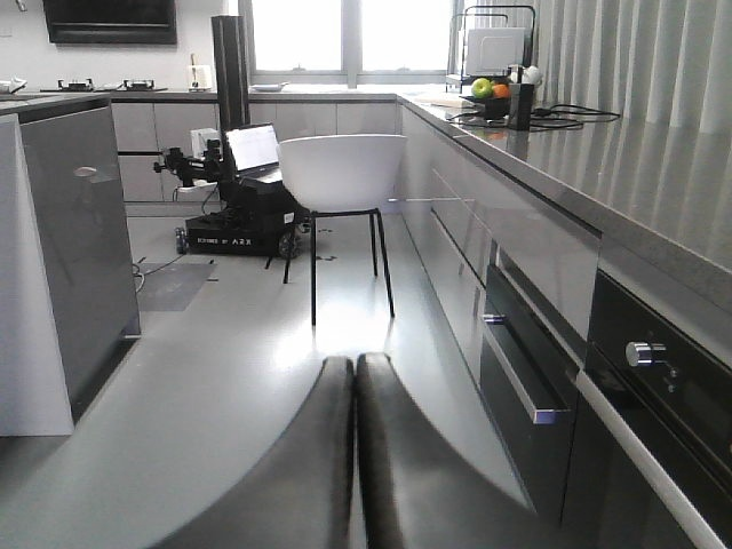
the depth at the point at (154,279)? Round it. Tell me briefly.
2.9 m from the camera.
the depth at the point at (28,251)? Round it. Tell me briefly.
1.5 m from the camera.
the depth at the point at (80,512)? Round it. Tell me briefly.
1.3 m from the camera.
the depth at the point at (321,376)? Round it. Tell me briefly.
0.1 m from the camera.
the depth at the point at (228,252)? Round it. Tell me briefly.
3.2 m from the camera.
